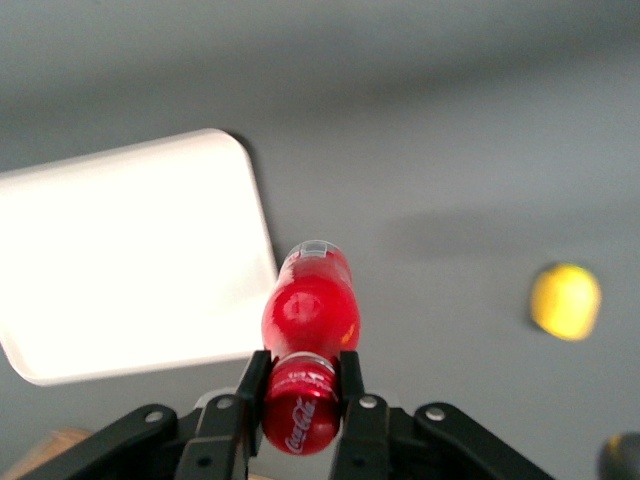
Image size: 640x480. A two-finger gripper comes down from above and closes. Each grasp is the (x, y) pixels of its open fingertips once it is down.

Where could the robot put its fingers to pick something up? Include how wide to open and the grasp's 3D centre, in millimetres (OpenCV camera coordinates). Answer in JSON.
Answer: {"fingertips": [[522, 288], [598, 298]], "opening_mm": 84, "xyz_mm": [258, 58, 419]}

